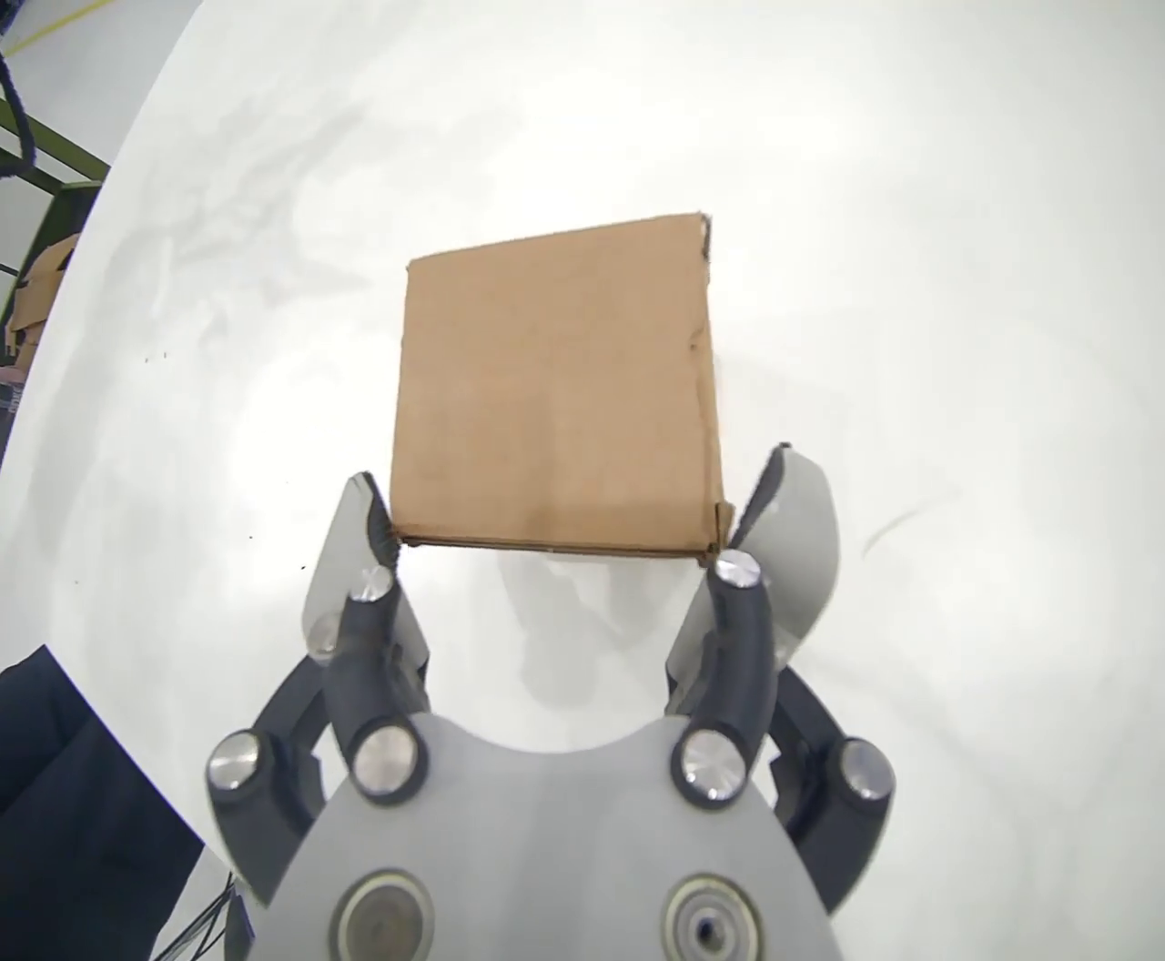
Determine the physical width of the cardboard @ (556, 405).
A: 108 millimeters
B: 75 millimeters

B

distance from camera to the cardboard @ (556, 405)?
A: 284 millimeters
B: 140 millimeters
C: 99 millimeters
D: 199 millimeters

C

